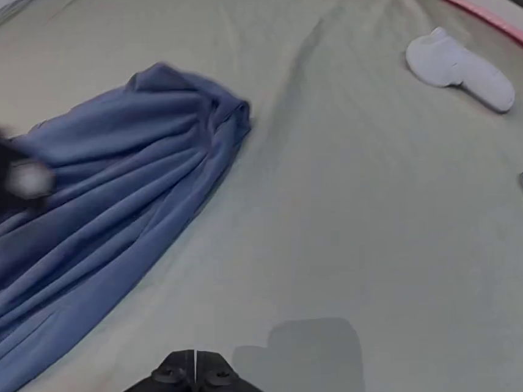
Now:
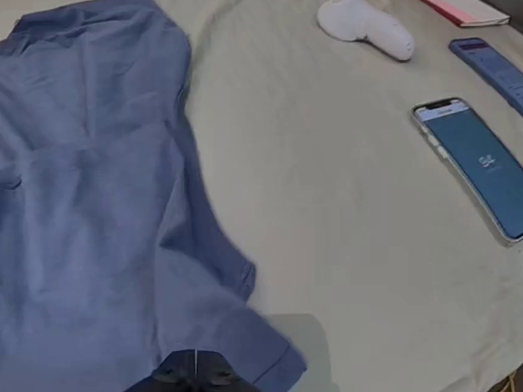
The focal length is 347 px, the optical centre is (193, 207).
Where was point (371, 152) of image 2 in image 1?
[492, 233]
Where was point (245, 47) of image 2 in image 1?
[341, 101]
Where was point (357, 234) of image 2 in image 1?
[488, 335]
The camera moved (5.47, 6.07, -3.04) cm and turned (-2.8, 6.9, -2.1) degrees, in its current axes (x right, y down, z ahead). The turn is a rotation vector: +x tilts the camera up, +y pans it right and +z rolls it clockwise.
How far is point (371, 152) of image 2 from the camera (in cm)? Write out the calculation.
Same point in image 1: (492, 233)
Lens distortion: too large to triangulate
Depth ≈ 25.0 cm
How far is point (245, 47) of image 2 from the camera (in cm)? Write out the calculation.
Same point in image 1: (341, 101)
Lens distortion: too large to triangulate
Depth ≈ 35.4 cm
